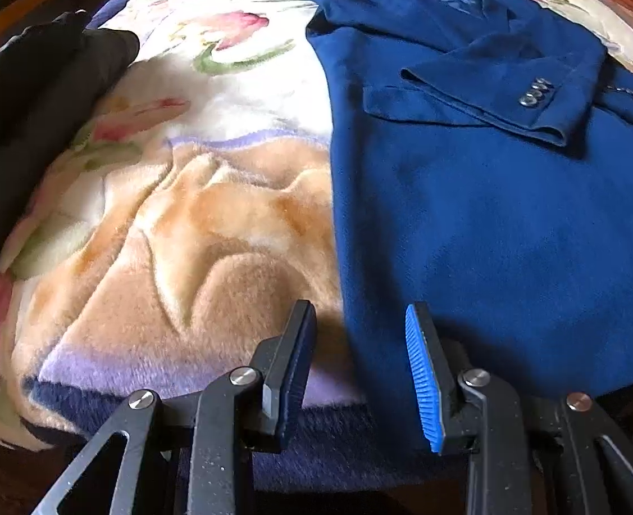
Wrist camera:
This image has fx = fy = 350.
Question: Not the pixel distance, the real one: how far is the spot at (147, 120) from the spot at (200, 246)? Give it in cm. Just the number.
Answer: 16.1

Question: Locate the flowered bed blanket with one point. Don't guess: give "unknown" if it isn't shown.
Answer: (190, 199)

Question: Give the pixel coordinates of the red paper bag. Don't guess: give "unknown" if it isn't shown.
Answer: unknown

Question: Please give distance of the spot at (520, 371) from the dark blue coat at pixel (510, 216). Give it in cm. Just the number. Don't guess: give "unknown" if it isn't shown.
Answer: 7.7

